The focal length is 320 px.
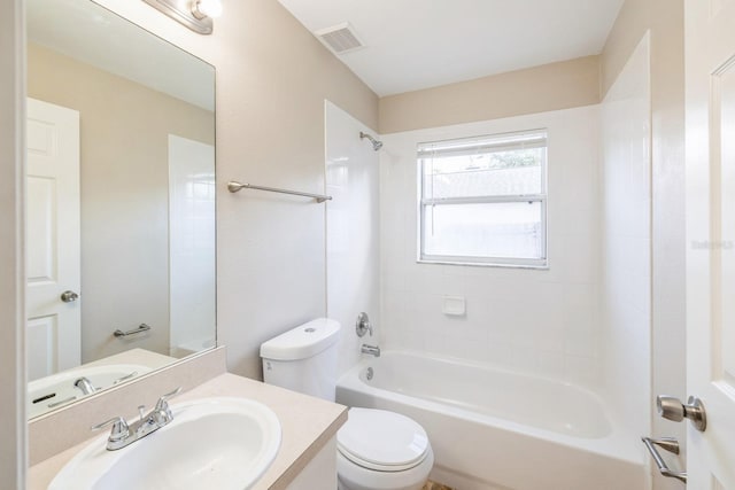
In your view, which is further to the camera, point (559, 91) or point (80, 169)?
point (559, 91)

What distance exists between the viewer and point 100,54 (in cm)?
90

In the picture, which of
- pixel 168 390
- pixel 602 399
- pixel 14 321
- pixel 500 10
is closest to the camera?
pixel 14 321

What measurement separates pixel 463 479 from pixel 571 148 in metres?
2.01

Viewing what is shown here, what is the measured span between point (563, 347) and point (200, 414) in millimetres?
2093

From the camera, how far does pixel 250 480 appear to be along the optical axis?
0.65 m

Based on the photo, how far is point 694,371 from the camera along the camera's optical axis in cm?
70

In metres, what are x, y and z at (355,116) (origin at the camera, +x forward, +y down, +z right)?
(2.19, -0.89, -0.08)

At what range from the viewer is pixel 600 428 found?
1725 millimetres

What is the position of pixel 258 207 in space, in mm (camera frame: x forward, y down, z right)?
(1387, -166, -474)

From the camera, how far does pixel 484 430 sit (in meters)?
1.54

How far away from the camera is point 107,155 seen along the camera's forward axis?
2.95 feet

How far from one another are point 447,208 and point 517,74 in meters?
1.00

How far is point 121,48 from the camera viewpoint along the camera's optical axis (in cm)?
94

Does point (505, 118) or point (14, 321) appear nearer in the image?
point (14, 321)

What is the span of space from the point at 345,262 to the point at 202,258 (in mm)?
1015

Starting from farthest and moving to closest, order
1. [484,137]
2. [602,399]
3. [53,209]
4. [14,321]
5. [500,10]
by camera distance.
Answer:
1. [484,137]
2. [602,399]
3. [500,10]
4. [53,209]
5. [14,321]

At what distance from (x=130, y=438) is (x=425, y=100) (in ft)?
8.12

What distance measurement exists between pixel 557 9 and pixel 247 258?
6.18 feet

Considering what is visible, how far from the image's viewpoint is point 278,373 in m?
1.33

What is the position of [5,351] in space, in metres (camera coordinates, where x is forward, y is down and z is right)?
(0.28, 0.09, -0.32)

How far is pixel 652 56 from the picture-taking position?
119 centimetres

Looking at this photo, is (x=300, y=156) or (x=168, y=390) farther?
(x=300, y=156)
